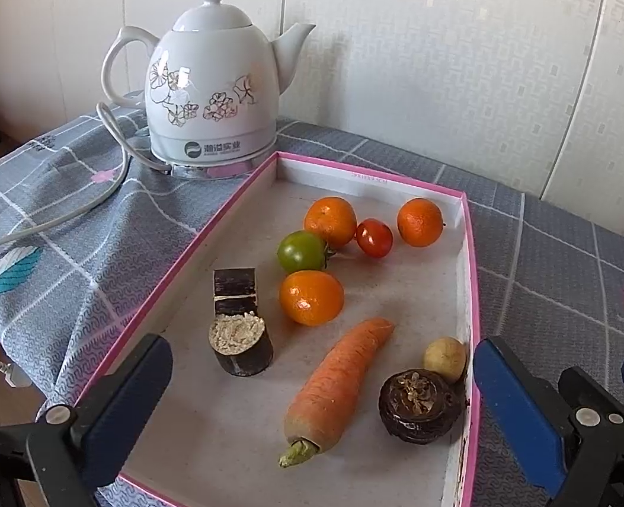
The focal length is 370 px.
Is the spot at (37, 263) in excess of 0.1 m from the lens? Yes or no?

yes

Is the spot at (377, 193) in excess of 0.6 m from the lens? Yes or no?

no

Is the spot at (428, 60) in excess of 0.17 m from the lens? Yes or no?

yes

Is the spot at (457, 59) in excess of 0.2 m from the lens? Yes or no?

yes

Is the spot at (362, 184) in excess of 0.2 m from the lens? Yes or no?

yes

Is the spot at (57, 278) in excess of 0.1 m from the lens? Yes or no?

yes

